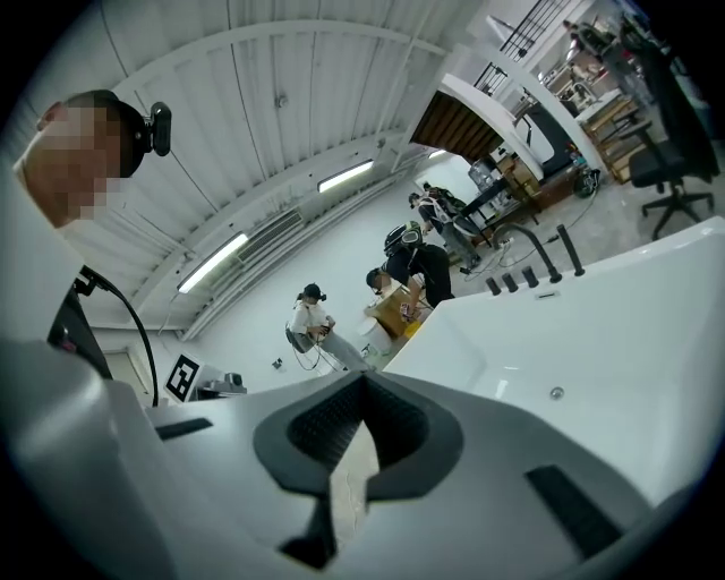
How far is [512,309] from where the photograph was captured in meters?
0.61

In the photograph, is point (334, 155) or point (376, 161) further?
point (376, 161)

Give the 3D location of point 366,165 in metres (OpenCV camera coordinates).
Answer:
(0.053, -1.937, 2.437)

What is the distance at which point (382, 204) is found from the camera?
3.81 meters

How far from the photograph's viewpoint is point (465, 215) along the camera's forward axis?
243.8 centimetres

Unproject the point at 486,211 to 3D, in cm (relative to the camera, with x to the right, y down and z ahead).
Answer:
(224.6, -136.2, 258.5)

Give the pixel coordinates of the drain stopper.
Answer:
[557, 393]

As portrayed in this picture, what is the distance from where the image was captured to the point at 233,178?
135.6cm

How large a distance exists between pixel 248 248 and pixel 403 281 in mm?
2220

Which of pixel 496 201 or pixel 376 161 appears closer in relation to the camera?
pixel 496 201

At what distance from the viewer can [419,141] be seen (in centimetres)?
285.6

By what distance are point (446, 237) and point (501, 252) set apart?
82.5 centimetres

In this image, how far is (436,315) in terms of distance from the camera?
1068 millimetres

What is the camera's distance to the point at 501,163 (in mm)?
2146

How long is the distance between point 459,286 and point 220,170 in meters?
3.21

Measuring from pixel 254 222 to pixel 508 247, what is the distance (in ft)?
11.83

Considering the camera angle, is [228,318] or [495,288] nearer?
[495,288]

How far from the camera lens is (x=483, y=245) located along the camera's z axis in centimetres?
275.5
